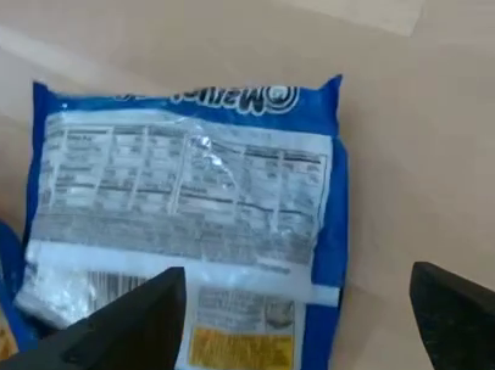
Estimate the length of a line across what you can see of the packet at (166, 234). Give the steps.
Real size ≈ 12.7 cm
Endpoints: (27, 223), (347, 250)
Apparent size = √((347 − 27)² + (250 − 223)²) = 321 px
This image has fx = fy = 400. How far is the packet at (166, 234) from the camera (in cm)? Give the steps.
Depth = focal length × real size / apparent size = 400 × 12.7 / 321 = 15.8 cm
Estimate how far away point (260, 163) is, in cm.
14.8
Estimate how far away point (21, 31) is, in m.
0.213
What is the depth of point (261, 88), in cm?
15.2
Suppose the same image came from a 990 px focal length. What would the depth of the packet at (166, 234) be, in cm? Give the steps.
Depth = focal length × real size / apparent size = 990 × 12.7 / 321 = 39.2 cm
